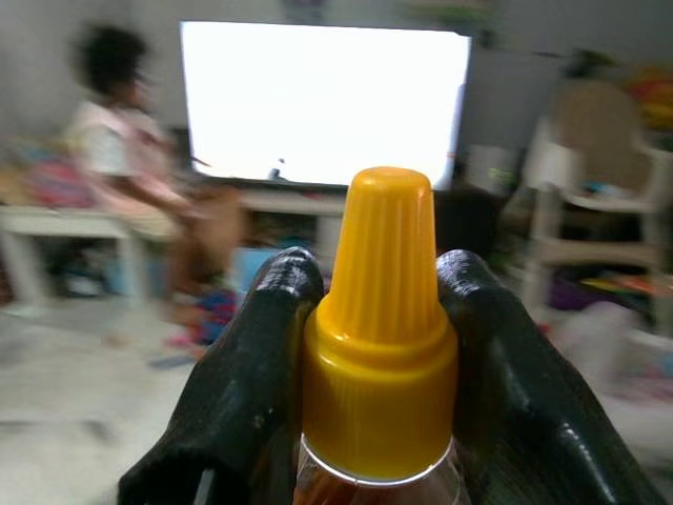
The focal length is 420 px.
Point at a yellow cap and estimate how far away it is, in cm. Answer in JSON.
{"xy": [382, 344], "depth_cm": 6.5}
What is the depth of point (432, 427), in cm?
7.1
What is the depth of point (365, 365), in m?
0.065
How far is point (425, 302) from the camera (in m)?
0.066
